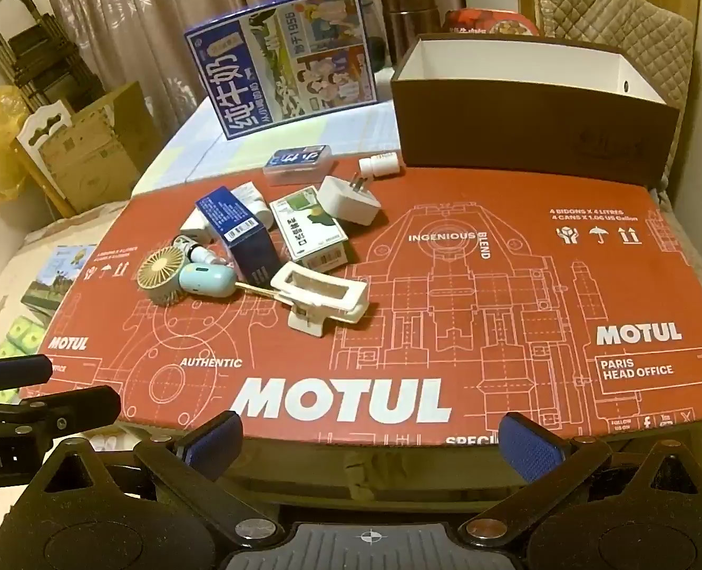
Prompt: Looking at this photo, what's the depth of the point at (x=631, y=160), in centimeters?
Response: 36.6

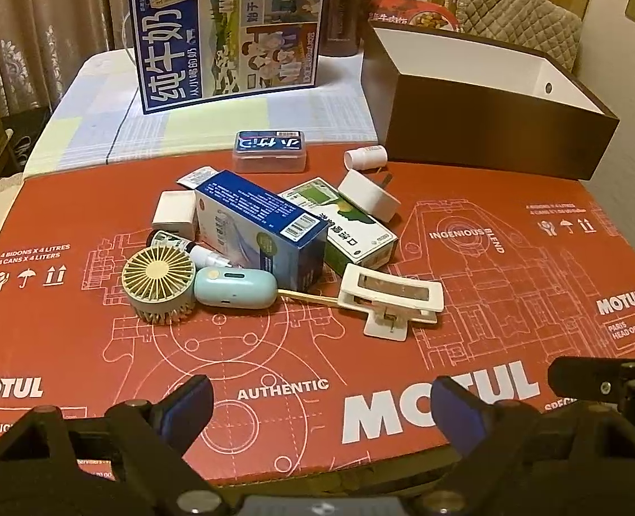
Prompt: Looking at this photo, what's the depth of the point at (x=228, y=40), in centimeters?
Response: 53.0

